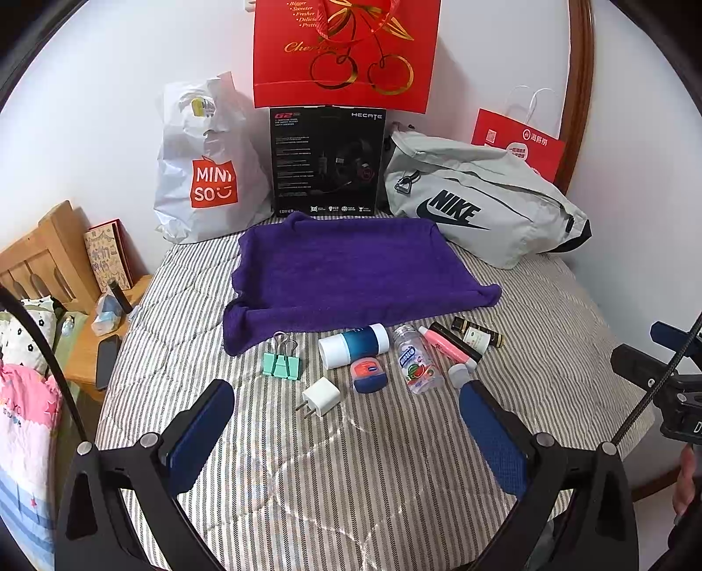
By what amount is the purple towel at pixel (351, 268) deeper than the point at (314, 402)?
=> 6.8 inches
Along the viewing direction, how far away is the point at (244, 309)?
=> 12.0 inches
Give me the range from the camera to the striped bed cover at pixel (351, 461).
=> 9.1 inches
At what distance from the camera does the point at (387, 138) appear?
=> 18.4 inches
